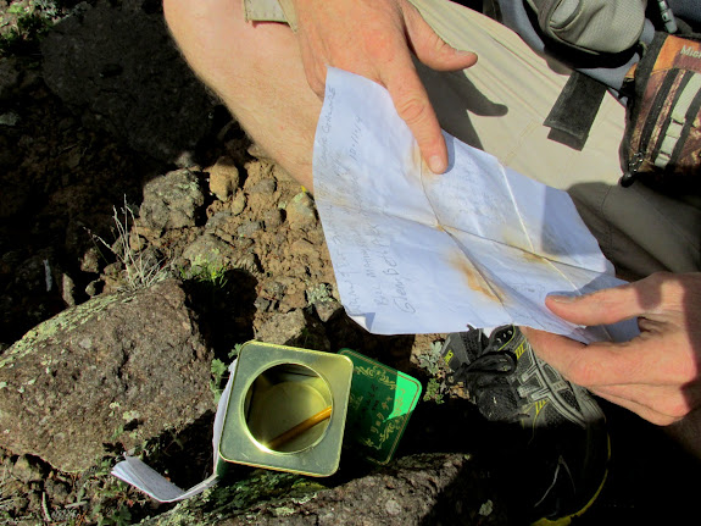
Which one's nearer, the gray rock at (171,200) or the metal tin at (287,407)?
The metal tin is closer.
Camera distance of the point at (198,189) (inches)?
30.9 in.
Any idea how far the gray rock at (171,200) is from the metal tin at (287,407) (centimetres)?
Roughly 28.9 cm in a straight line.
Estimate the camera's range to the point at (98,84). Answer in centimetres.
Around 81.9 cm.
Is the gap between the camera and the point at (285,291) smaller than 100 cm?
Yes
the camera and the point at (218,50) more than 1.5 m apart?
No
